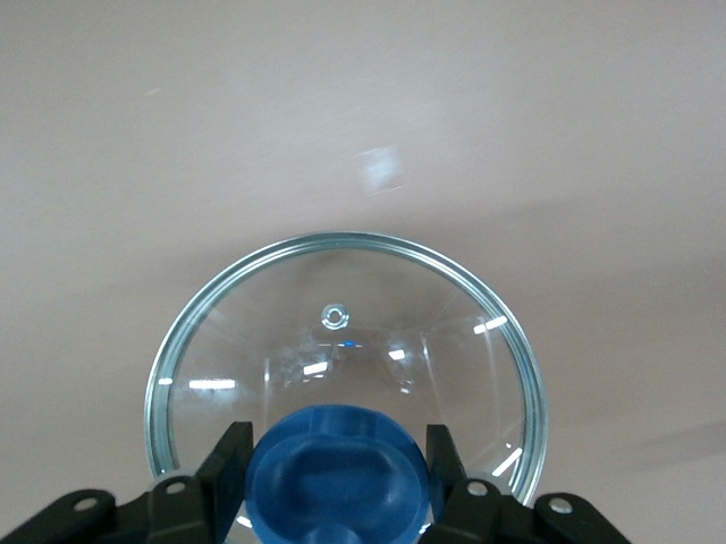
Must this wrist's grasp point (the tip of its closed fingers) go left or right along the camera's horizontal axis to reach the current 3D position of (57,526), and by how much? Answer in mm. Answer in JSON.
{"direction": "left", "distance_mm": 58}

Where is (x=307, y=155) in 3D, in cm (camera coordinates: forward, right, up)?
(31.0, -4.1, 8.6)

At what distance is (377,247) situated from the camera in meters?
0.198

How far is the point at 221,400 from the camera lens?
0.297 meters

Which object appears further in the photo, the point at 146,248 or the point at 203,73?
the point at 146,248

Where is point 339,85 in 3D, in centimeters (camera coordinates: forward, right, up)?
(30.1, -1.8, 13.2)

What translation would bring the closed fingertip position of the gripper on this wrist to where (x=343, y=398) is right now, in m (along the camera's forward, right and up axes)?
(0.161, -0.007, -0.028)

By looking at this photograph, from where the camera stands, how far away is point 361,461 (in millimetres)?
139

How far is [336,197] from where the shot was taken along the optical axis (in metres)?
0.317

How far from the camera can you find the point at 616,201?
1.057 feet

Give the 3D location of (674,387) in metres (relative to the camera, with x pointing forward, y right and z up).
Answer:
(0.355, 0.251, -0.090)

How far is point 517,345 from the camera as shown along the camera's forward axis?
0.194 metres

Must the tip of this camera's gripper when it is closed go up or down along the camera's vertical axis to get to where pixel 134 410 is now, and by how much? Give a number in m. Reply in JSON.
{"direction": "down", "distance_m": 0.045}

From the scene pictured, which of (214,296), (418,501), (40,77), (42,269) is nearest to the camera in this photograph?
(418,501)

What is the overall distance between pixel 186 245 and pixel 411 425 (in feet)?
0.703

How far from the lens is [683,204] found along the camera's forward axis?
0.324 meters

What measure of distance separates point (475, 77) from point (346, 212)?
0.129 metres

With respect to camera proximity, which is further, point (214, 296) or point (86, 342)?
point (86, 342)

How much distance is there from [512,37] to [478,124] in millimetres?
60

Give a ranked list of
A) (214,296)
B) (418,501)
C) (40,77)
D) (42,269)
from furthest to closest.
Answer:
1. (42,269)
2. (40,77)
3. (214,296)
4. (418,501)

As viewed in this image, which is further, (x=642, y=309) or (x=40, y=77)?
(x=642, y=309)

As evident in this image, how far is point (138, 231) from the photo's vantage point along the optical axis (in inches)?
12.54

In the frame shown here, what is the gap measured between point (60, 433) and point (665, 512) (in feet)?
1.686

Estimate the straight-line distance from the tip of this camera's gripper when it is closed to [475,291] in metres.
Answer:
0.088

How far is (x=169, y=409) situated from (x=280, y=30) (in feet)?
0.813

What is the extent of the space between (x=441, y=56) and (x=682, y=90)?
6.76 inches

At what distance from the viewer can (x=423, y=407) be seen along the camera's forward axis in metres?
0.331
